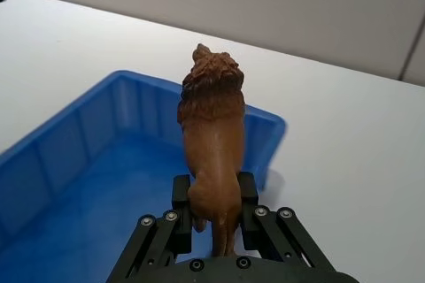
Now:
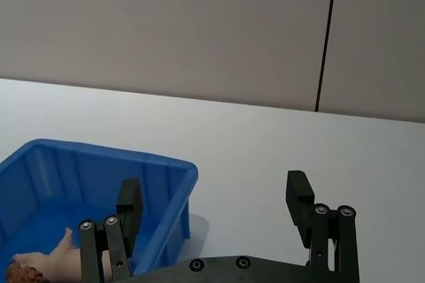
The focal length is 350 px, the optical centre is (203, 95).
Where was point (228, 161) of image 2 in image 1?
[304, 119]
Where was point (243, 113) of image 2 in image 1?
[321, 71]
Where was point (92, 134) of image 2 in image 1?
[166, 72]
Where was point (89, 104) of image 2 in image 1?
[163, 41]
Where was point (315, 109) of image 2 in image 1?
[400, 76]
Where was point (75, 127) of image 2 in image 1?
[149, 62]
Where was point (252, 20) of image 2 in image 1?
out of view
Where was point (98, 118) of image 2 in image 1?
[172, 55]
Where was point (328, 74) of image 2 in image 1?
out of view
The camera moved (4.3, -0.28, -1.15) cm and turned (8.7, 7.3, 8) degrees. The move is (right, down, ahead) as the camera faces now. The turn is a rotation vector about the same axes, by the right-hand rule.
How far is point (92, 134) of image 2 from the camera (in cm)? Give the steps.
Match in image 1: (166, 72)
Lens distortion: small
Corrected for the turn = (166, 72) rotated by (-8.7, -7.3, -8) degrees = (121, 134)
Disparity in x = 121 - 92 = 29 px
Pixels from centre = 121 - 203 = -82 px
Depth = (focal length * move right - pixels from centre * move ahead) / disparity = (350 * 4.3 - (-82) * (-1.15)) / 29 = (1505 - 94.3) / 29 = 1410.7 / 29 = 48.6 cm
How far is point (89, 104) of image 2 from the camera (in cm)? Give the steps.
Match in image 1: (163, 41)
Lens distortion: small
Corrected for the turn = (163, 41) rotated by (-8.7, -7.3, -8) degrees = (114, 103)
Disparity in x = 114 - 89 = 25 px
Pixels from centre = 114 - 203 = -89 px
Depth = (focal length * move right - pixels from centre * move ahead) / disparity = (350 * 4.3 - (-89) * (-1.15)) / 25 = (1505 - 102.35) / 25 = 1402.65 / 25 = 56.1 cm
